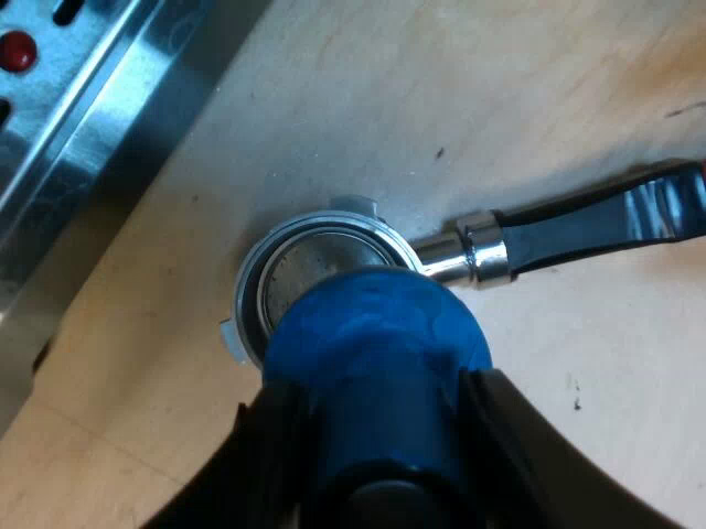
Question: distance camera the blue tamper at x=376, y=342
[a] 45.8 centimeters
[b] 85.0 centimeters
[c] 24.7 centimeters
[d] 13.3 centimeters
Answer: d

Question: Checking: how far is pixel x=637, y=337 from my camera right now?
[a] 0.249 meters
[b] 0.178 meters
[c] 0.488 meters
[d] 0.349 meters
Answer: a

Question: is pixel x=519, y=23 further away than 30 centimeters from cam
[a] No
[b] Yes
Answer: a

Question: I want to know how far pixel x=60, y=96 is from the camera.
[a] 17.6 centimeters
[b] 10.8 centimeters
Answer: a

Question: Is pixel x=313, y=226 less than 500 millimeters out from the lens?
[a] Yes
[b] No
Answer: a

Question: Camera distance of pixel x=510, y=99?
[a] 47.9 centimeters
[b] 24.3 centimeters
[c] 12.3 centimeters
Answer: b

